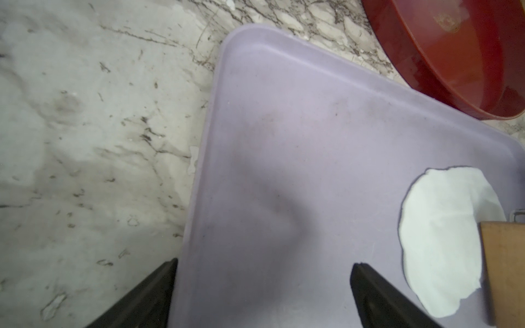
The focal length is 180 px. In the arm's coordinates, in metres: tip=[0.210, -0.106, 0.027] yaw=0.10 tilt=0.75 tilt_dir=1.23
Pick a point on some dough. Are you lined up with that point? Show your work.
Dough: at (451, 199)
Where the gripper would land if it went straight down: (253, 261)
Offset right in the picture ≈ 0.185 m
Offset up in the picture ≈ 0.037 m
Picture right, in the arm's axes = (cos(yaw), sin(yaw)) = (cos(0.10), sin(0.10)) = (0.995, 0.100)
Picture up, in the arm's axes = (-sin(yaw), cos(yaw)) = (-0.100, 0.995)
Move = offset right × picture right + offset up × picture up = 0.185 × (0.995, 0.100) + 0.037 × (-0.100, 0.995) = (0.180, 0.055) m
Goal = tip + move = (0.210, -0.106) + (0.180, 0.055) = (0.390, -0.051) m
Length of the move = √(0.180² + 0.055²) = 0.188 m
Lined up (within 0.02 m)? 0.188 ≥ 0.02, so no
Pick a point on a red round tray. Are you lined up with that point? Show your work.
Red round tray: at (452, 44)
Where the gripper would land if it went straight down: (253, 261)
Offset right in the picture ≈ 0.252 m
Offset up in the picture ≈ 0.216 m
Picture right, in the arm's axes = (cos(yaw), sin(yaw)) = (cos(0.10), sin(0.10)) = (0.995, 0.100)
Picture up, in the arm's axes = (-sin(yaw), cos(yaw)) = (-0.100, 0.995)
Move = offset right × picture right + offset up × picture up = 0.252 × (0.995, 0.100) + 0.216 × (-0.100, 0.995) = (0.229, 0.240) m
Goal = tip + move = (0.210, -0.106) + (0.229, 0.240) = (0.439, 0.134) m
Length of the move = √(0.229² + 0.240²) = 0.332 m
Lined up (within 0.02 m)? 0.332 ≥ 0.02, so no
